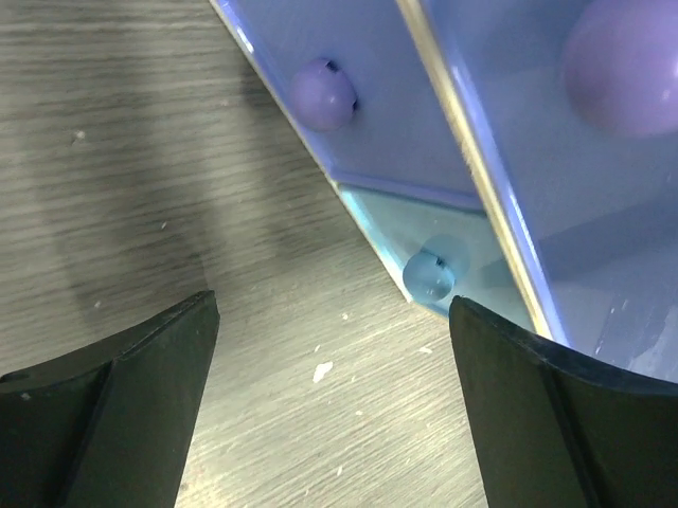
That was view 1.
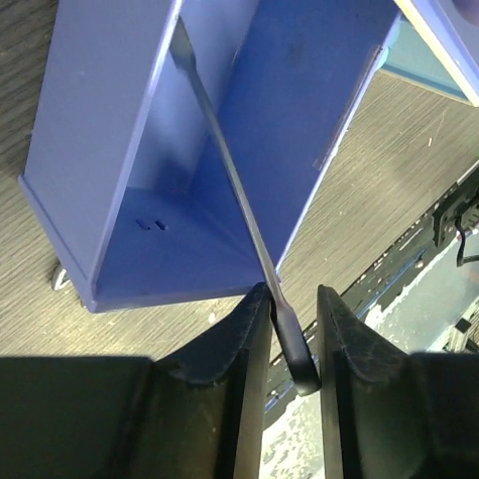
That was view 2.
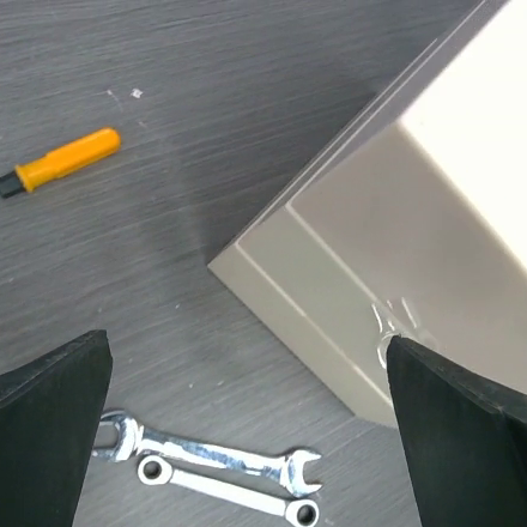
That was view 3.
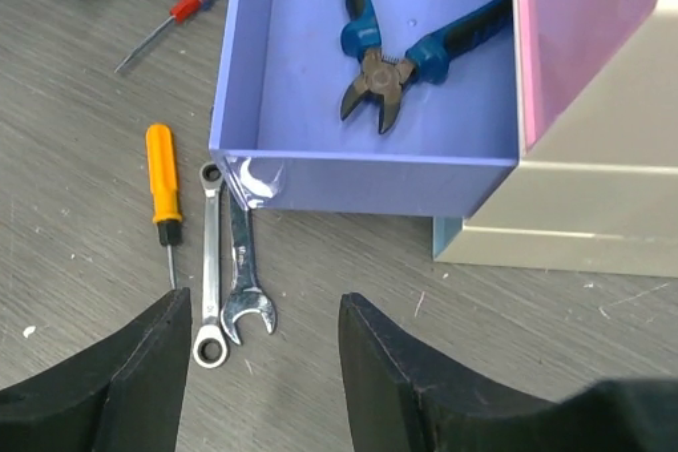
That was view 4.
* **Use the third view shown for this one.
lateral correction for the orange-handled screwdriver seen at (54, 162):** left
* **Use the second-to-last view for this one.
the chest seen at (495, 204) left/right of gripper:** right
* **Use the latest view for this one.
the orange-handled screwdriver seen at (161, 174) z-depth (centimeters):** 35.1
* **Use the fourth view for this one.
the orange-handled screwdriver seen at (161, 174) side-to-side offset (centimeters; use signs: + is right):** -7.1
